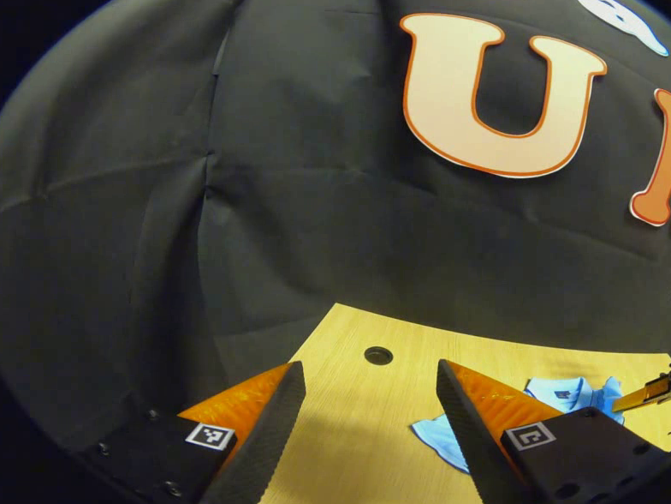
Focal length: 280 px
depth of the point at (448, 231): 45.5 cm
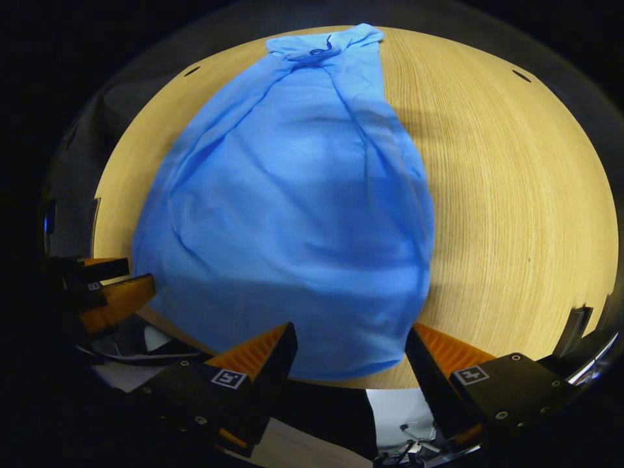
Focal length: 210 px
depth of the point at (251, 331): 14.8 cm
